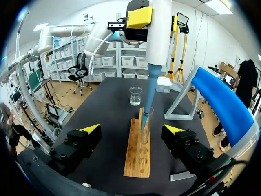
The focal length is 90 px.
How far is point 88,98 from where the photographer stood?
496 mm

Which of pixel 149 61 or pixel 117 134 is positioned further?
pixel 117 134

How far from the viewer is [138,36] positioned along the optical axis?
0.496 feet

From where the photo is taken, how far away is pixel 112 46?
164.6cm

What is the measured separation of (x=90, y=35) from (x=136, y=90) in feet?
1.126

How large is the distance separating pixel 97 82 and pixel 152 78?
2533mm

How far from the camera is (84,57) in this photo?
1.589m

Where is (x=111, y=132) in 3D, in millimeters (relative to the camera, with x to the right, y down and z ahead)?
(-84, 149, 322)

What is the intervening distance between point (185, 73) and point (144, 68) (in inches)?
52.60

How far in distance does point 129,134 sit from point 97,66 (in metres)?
2.047

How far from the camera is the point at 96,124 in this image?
0.350m

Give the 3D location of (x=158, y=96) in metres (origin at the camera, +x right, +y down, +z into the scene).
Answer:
(0.168, 0.007, 0.535)

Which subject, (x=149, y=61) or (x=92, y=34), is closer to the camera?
(x=149, y=61)

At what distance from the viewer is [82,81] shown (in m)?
2.120

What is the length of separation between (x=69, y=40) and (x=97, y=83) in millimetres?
1599

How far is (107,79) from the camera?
0.735 metres

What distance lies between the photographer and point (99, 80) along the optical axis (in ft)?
7.014

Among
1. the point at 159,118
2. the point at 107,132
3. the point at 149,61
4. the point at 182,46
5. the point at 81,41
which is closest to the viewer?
the point at 149,61

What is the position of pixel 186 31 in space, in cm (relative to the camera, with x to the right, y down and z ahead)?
(114.9, -134.7, 113.9)

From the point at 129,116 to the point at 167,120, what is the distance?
178mm

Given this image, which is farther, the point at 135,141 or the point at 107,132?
the point at 107,132

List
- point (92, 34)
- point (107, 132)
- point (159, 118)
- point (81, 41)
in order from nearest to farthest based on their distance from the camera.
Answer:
1. point (92, 34)
2. point (107, 132)
3. point (159, 118)
4. point (81, 41)

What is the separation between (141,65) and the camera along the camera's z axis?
5.779 feet
